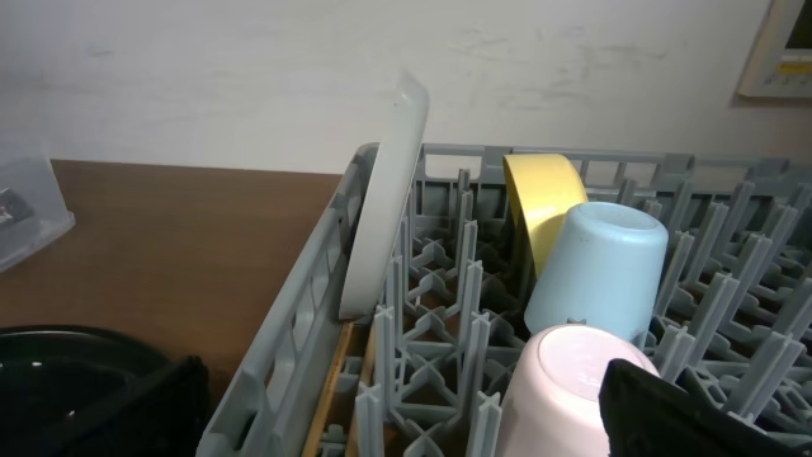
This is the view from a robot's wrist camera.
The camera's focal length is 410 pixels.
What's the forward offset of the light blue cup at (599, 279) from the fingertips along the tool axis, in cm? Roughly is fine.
It's 13 cm.
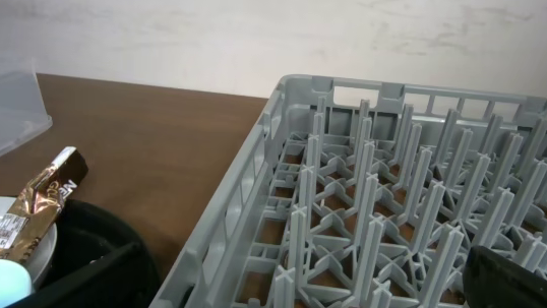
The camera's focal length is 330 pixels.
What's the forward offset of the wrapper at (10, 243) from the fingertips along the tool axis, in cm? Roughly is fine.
It's 14 cm.
